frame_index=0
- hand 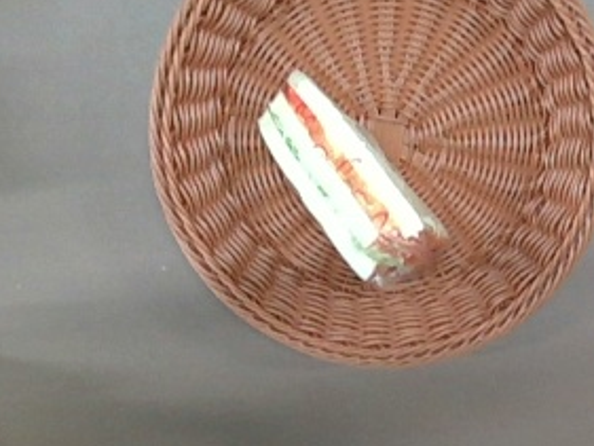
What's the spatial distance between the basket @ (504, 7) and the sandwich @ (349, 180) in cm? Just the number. 16.0
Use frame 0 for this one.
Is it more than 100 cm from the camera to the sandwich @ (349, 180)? no
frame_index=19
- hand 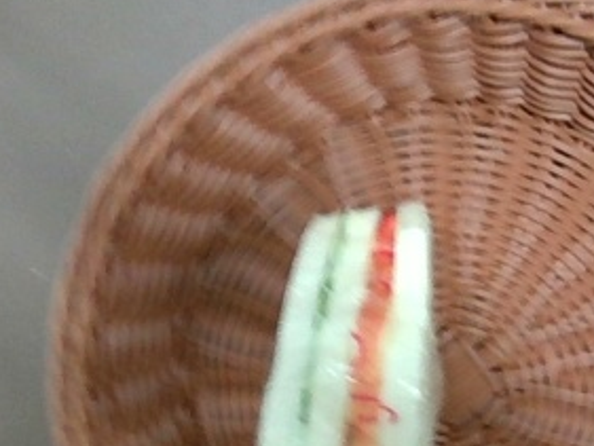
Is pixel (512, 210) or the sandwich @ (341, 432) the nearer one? sandwich @ (341, 432)
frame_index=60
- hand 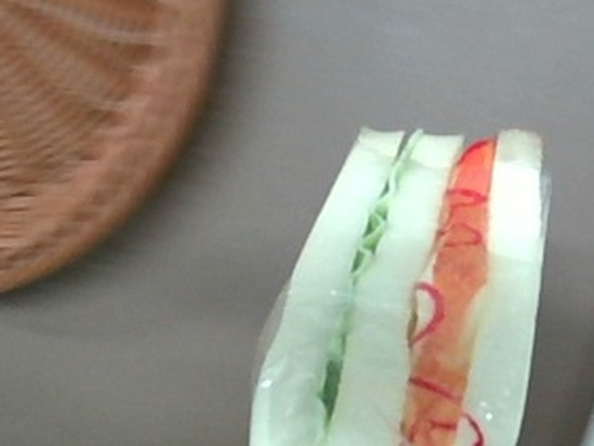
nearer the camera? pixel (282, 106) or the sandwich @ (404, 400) sandwich @ (404, 400)
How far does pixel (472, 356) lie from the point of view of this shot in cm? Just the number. 14.2
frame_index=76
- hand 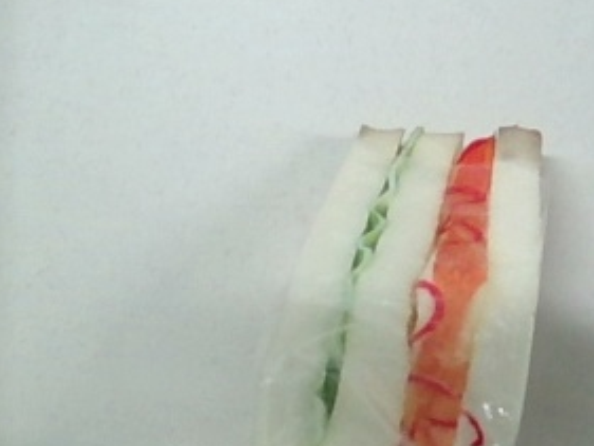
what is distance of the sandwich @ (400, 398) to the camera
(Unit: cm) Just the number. 13.5
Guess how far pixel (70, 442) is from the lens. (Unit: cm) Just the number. 25.1
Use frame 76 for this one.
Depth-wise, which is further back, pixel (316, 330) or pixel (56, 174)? pixel (56, 174)
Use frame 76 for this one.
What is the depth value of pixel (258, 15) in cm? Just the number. 23.2
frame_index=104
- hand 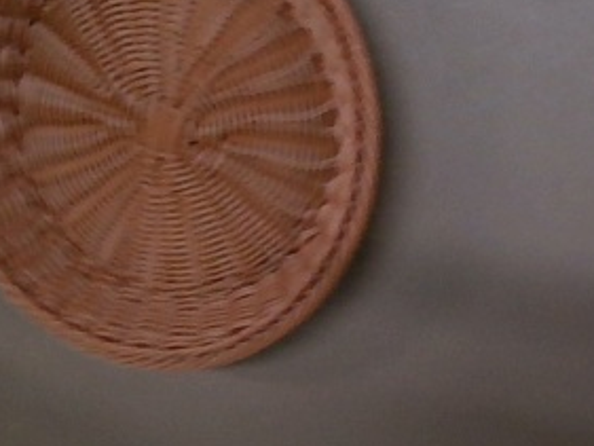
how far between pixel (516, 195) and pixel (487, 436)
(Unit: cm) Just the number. 16.1
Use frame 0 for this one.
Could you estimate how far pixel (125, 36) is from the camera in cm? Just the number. 58.7
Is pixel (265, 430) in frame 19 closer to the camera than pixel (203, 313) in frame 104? yes
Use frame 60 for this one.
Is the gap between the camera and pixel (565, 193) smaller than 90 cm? yes
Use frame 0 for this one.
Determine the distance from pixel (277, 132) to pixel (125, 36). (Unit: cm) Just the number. 12.8
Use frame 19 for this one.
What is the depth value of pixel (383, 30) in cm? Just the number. 28.8
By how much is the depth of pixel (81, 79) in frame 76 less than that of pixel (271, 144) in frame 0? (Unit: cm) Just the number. 29.8
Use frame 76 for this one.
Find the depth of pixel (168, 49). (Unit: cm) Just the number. 23.8
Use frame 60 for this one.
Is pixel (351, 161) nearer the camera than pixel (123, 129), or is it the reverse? pixel (351, 161)
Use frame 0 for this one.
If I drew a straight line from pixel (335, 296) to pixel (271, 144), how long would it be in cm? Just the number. 11.8
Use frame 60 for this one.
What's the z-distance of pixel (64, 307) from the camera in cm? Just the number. 43.4
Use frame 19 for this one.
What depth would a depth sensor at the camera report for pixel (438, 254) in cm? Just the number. 32.2
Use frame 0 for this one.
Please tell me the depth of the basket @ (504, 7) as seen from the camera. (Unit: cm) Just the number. 53.8
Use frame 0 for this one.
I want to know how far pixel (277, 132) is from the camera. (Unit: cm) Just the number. 53.9
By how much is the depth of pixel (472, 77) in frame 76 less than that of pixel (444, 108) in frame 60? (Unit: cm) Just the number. 16.1
